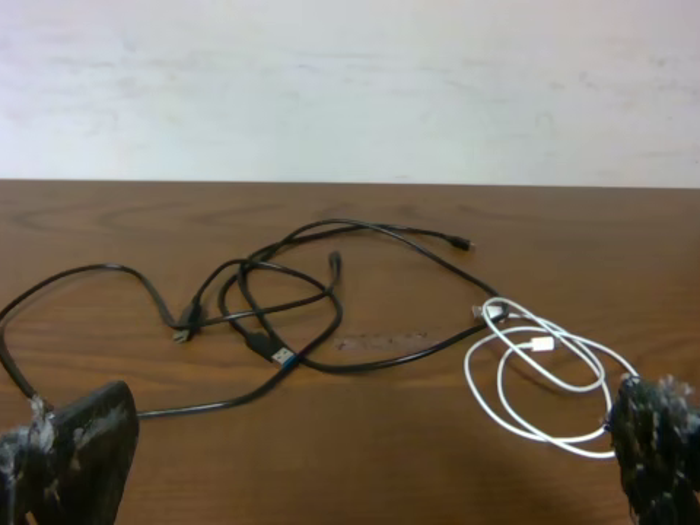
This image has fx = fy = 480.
<question>Camera distance of the small plug located at column 191, row 314, in centimetres?</question>
<answer>Approx. 37.2 cm</answer>
<question>Where does the small plug located at column 191, row 314 sit, left or right, with respect to the gripper?</question>
<answer>Left</answer>
